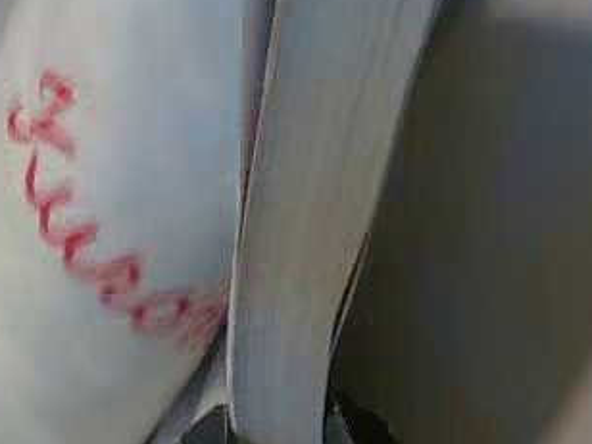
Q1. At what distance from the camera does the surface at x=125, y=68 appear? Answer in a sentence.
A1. The estimated depth of the surface at x=125, y=68 from the camera is 8.7 inches.

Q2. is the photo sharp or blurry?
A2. pretty blurry

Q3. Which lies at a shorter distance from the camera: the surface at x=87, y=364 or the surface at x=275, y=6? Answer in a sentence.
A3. From the camera's viewpoint, the closer of the surface at x=87, y=364 and the surface at x=275, y=6 is the surface at x=275, y=6.

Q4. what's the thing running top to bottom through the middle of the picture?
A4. looks like the page edges of a book

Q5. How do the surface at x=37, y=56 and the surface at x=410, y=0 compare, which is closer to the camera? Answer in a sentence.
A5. In the depth comparison of the surface at x=37, y=56 and the surface at x=410, y=0, the closer one is the surface at x=410, y=0.

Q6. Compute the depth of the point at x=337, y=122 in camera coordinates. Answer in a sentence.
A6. The camera sees the point at x=337, y=122 at a depth of 3.5 inches.

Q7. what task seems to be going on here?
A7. it looks like the gripper is reaching in close to handle a book, though it's hard to be sure from this one shot.

